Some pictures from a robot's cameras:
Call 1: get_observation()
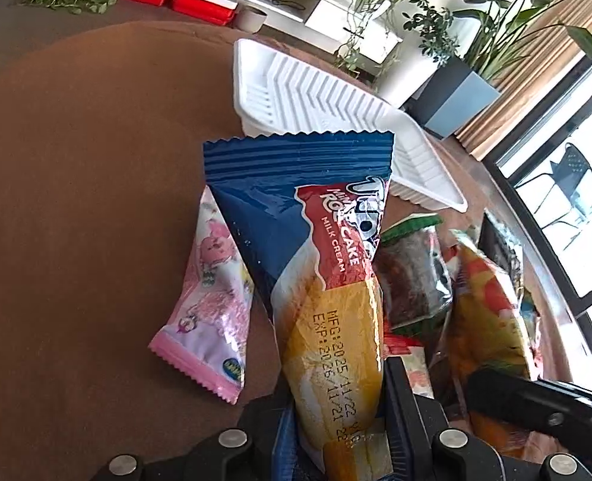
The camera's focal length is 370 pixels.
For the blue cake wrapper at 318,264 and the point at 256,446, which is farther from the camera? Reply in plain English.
the blue cake wrapper at 318,264

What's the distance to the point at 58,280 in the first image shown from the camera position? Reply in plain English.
It's roughly 16.2 centimeters from the lens.

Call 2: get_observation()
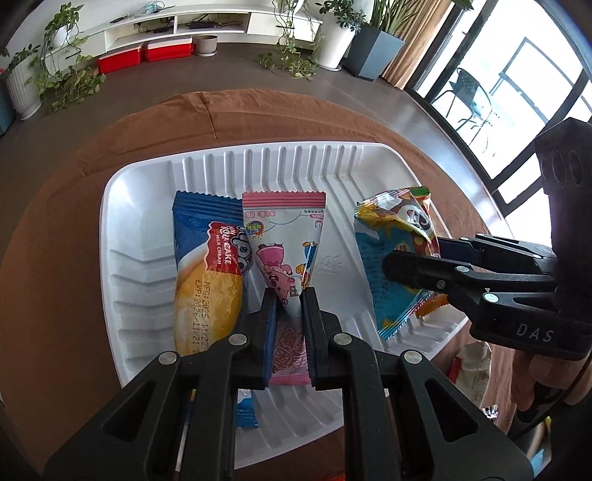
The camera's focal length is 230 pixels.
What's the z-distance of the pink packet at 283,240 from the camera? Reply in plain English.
I'd estimate 11.2 centimeters.

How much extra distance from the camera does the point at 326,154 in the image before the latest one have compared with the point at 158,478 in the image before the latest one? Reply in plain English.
Roughly 5.3 centimeters.

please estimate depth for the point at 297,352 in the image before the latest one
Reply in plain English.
About 9.6 centimeters.

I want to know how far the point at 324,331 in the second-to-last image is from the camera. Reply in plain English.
The point at 324,331 in the second-to-last image sits about 9.7 centimeters away.

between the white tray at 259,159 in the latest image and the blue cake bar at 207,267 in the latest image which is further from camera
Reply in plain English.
The white tray is more distant.

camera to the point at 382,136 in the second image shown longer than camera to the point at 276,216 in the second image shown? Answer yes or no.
Yes.

